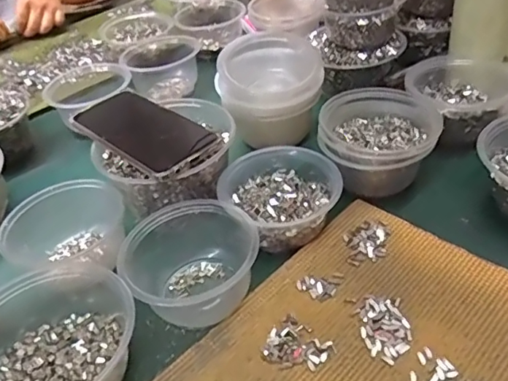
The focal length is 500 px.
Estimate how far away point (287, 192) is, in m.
0.47
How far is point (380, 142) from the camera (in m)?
0.49
